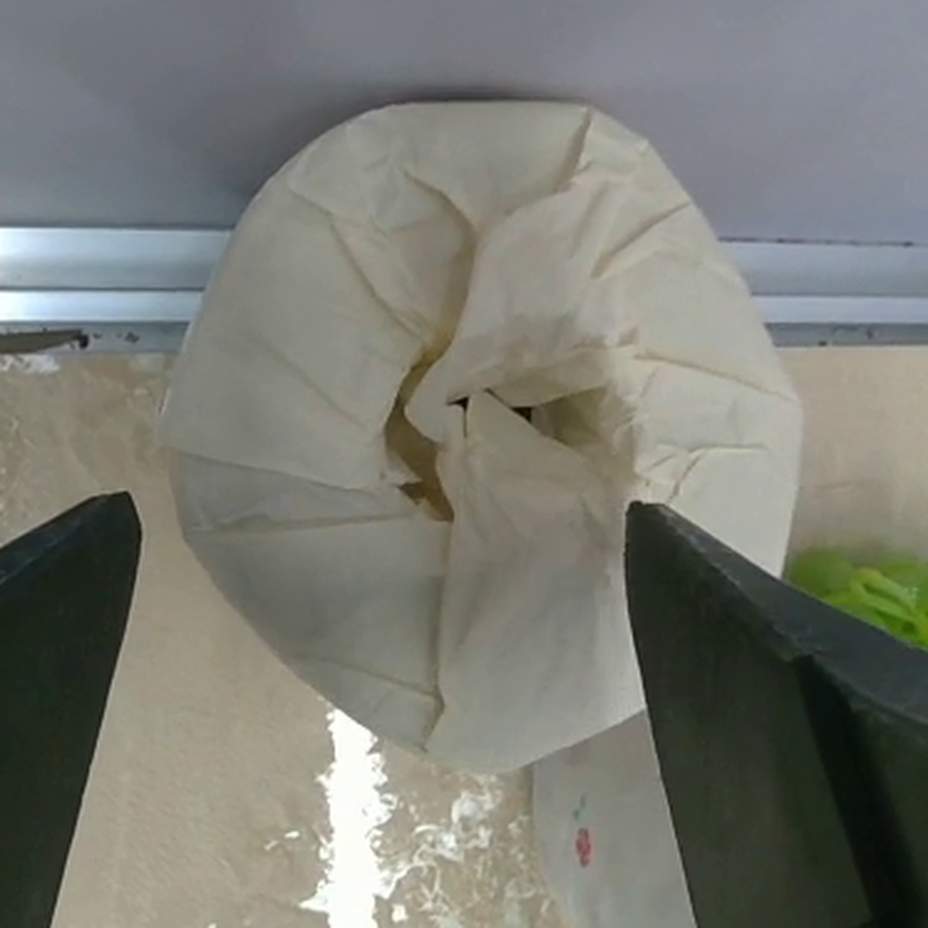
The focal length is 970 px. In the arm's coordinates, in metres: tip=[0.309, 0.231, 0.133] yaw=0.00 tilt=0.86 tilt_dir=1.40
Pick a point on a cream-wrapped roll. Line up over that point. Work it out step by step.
Cream-wrapped roll: at (455, 269)
Going straight down, the gripper lands at: (367, 524)
Error right in the image ≈ 0.017 m
Error up in the image ≈ 0.043 m
Image right, in the arm's axes = (cos(yaw), sin(yaw)) = (cos(0.00), sin(0.00)) = (1.000, 0.000)
Image up, in the arm's axes = (-sin(yaw), cos(yaw)) = (0.000, 1.000)
Move = error right * image right + error up * image up = 0.017 * (1.000, 0.000) + 0.043 * (0.000, 1.000) = (0.017, 0.043) m
Goal = tip + move = (0.309, 0.231) + (0.017, 0.043) = (0.326, 0.274) m
Length of the move = sqrt(0.017^2 + 0.043^2) = 0.046 m
Lined up already (within 0.02 m)? 0.046 >= 0.02, so no
